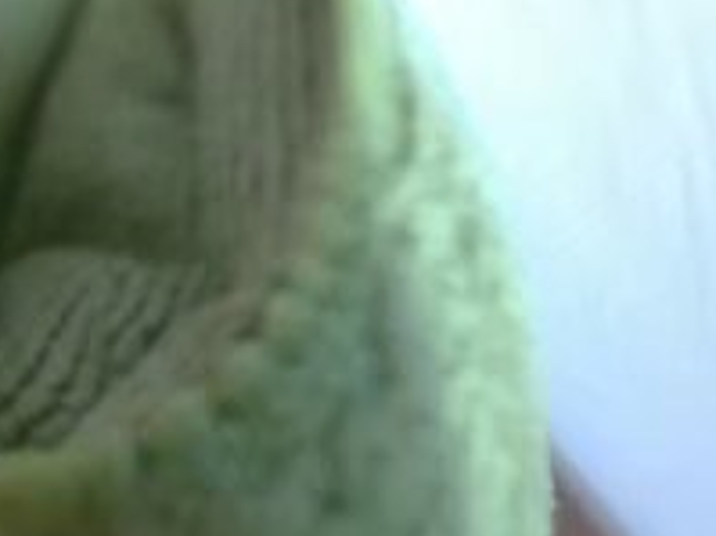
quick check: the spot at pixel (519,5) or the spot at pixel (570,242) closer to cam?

The spot at pixel (519,5).

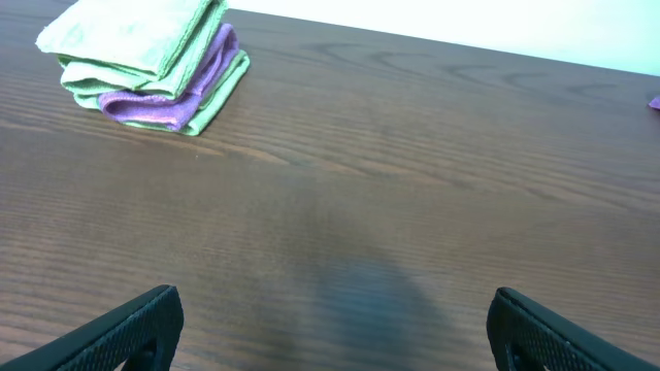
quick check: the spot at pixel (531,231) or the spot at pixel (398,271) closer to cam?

The spot at pixel (398,271).

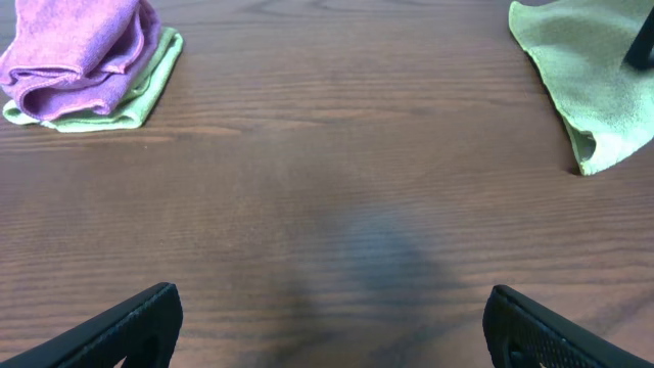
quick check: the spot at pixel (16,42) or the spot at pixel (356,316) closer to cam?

The spot at pixel (356,316).

